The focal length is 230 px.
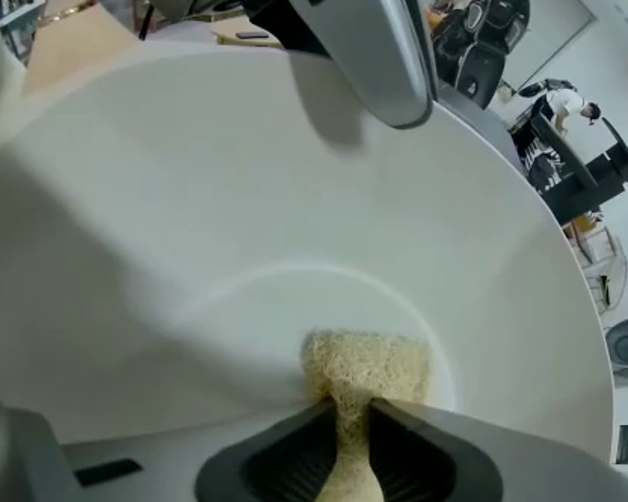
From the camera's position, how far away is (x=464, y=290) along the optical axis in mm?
126

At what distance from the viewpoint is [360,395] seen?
9.8cm

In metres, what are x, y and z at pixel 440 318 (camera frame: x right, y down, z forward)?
(0.084, 0.044, 0.132)

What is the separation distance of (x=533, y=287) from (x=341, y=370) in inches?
5.16

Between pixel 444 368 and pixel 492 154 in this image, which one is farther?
pixel 444 368

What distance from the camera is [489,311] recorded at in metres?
0.117

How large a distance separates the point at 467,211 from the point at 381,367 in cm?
10.4

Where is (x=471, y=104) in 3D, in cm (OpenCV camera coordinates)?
(37.4, -39.3, 45.4)

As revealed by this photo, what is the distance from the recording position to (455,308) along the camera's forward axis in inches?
5.04

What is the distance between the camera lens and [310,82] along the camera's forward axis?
96 millimetres

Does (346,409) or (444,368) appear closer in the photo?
(346,409)

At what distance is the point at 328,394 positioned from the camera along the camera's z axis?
0.336 feet

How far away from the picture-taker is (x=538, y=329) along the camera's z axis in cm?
9.5

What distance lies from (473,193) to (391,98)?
74 mm

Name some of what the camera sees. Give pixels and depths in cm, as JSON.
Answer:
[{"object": "sponge", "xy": [363, 361], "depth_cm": 10.7}]

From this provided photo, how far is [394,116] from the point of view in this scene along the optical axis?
0.284ft

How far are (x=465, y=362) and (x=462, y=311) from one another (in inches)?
1.46
